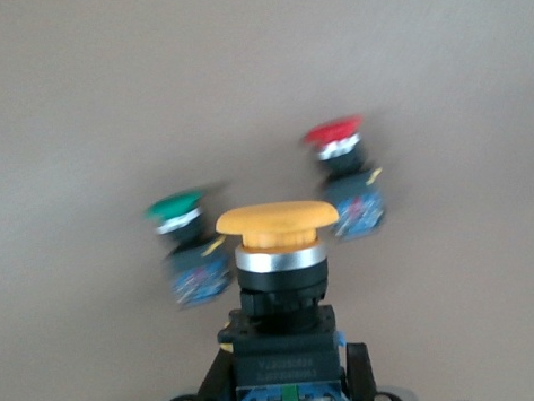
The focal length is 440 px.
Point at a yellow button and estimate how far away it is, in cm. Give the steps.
Location: (276, 227)
Opposite edges: (222, 233), (335, 222)
Apparent size = √((335 − 222)² + (233 − 222)²) = 114 px
Actual size ≈ 3.8 cm
Distance = focal length × actual size ÷ apparent size = 440 × 3.8 ÷ 114 = 14.7 cm
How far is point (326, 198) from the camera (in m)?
0.316
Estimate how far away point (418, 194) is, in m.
0.331
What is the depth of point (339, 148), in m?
0.299
